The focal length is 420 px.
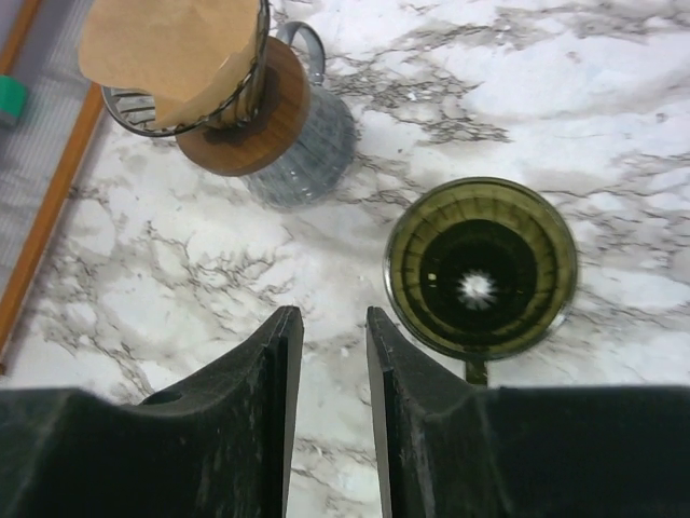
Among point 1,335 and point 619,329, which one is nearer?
point 619,329

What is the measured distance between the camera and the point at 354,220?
355 millimetres

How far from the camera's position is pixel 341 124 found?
1.094 ft

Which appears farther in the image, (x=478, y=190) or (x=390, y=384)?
(x=478, y=190)

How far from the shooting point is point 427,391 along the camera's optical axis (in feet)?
0.247

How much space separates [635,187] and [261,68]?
26.6 cm

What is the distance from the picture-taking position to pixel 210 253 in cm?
39.0

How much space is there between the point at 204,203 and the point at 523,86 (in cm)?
29.8

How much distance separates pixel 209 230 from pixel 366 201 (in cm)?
15.2

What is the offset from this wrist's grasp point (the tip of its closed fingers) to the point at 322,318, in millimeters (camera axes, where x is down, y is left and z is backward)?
(27, 15, -197)

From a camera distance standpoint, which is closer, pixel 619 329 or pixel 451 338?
pixel 451 338

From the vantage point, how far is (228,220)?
39.2 cm

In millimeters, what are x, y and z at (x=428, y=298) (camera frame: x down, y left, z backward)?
(25, -55, -289)

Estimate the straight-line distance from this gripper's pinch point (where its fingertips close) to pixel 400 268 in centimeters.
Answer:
12.3

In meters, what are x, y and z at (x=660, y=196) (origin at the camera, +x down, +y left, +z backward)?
(-0.046, -0.218, -0.292)

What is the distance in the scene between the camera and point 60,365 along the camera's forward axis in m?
0.415

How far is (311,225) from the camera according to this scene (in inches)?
14.40

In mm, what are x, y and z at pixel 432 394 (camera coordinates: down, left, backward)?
(23, -15, -73)

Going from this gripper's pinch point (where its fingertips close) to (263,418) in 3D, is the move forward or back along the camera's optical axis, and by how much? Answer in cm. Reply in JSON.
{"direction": "back", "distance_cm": 5.8}

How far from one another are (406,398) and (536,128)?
316 mm

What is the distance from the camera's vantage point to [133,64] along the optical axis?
235 millimetres

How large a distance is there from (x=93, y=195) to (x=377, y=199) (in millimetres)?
314

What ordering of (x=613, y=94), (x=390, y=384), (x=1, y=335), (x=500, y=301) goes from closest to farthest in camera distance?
(x=390, y=384) → (x=500, y=301) → (x=613, y=94) → (x=1, y=335)

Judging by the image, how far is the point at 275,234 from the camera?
1.227 ft

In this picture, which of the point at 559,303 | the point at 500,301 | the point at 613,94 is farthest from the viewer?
the point at 613,94

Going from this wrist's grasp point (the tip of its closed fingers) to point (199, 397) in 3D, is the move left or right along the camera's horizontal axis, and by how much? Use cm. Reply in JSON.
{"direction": "left", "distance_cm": 1.9}

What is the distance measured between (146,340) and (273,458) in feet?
1.104
